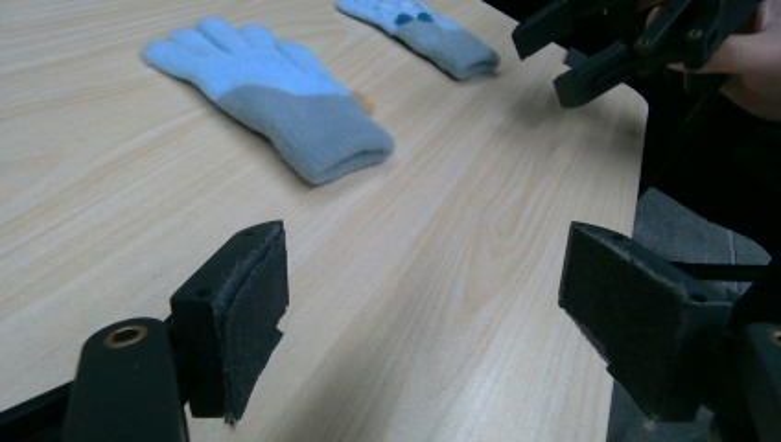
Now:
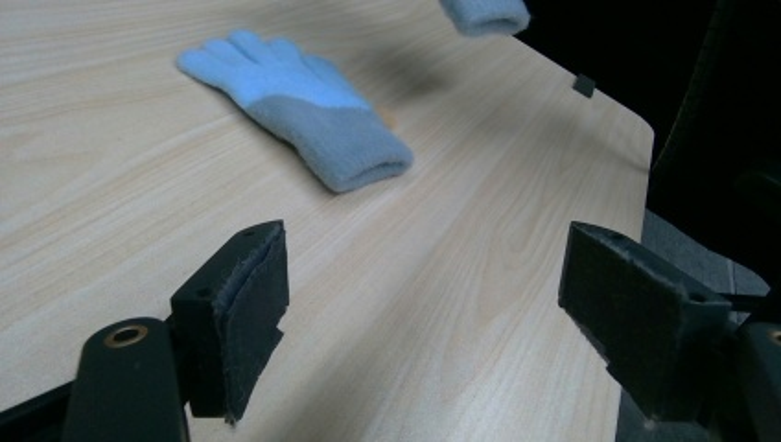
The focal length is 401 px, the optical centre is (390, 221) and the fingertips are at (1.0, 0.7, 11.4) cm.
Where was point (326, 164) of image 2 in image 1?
[302, 156]
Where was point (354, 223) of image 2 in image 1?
[334, 216]
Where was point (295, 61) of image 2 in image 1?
[269, 48]
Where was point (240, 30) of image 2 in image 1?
[210, 17]
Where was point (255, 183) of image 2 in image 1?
[228, 178]
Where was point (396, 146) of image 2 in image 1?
[376, 133]
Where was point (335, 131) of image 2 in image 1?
[311, 120]
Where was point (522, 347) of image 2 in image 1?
[511, 335]
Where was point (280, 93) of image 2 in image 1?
[253, 82]
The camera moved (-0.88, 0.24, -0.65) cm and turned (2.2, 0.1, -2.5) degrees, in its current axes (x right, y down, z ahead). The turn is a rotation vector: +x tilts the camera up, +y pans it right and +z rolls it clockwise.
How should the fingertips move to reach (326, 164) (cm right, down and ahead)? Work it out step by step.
Match in image 1: (302, 156)
Lens distortion: small
With the camera's turn undone = (302, 156) rotated by (-2.2, -0.1, 2.5) degrees = (304, 168)
Disparity in x = 304 - 326 = -22 px
Pixels from centre = 304 - 390 = -86 px
Depth = (focal length · move right - pixels from centre · move ahead) / disparity = (401 · (-0.88) - (-86) · (-0.65)) / (-22) = (-352.88 - 55.9) / (-22) = -408.78 / (-22) = 18.6 cm
Right of the camera = (x - centre x) · depth / focal length = (326 - 390) · 18.6 / 401 = -3.0 cm
Down from the camera = (y - centre y) · depth / focal length = (164 - 221) · 18.6 / 401 = -2.6 cm
Offset = (right, down, depth) - fingertips = (-3.0, -2.6, 18.6) - (1.0, 0.7, 11.4) = (-4.0, -3.3, 7.2) cm
Between the fingers? no
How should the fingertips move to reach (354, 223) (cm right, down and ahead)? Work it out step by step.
Match in image 1: (334, 216)
Lens distortion: small
With the camera's turn undone = (334, 216) rotated by (-2.2, -0.1, 2.5) degrees = (333, 229)
Disparity in x = 333 - 354 = -21 px
Pixels from centre = 333 - 390 = -57 px
Depth = (focal length · move right - pixels from centre · move ahead) / disparity = (401 · (-0.88) - (-57) · (-0.65)) / (-21) = (-352.88 - 37.05) / (-21) = -389.93 / (-21) = 18.6 cm
Right of the camera = (x - centre x) · depth / focal length = (354 - 390) · 18.6 / 401 = -1.7 cm
Down from the camera = (y - centre y) · depth / focal length = (223 - 221) · 18.6 / 401 = 0.1 cm
Offset = (right, down, depth) - fingertips = (-1.7, 0.1, 18.6) - (1.0, 0.7, 11.4) = (-2.7, -0.6, 7.2) cm
Between the fingers? no
